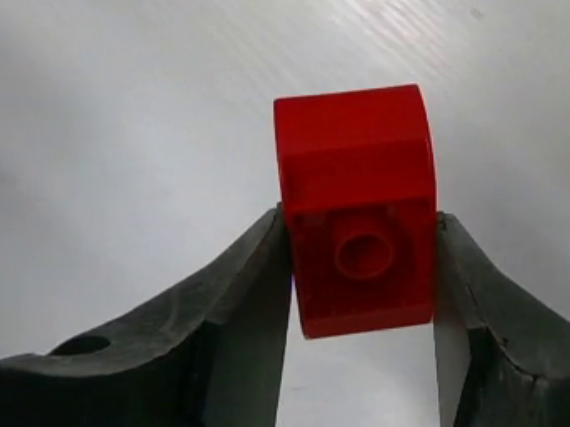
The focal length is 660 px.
the spot at (x=9, y=64) vs the spot at (x=222, y=282) nearer - The spot at (x=222, y=282).
depth of the spot at (x=237, y=90) - 289 millimeters.
the spot at (x=64, y=87) depth estimate - 313 millimeters.
the spot at (x=377, y=246) range from camera - 142 millimeters.
dist the spot at (x=222, y=282) to the spot at (x=237, y=90) - 196 millimeters.
the spot at (x=475, y=212) distance to camera - 267 millimeters.
distance between the spot at (x=270, y=49) and the spot at (x=64, y=87) - 100 millimeters.
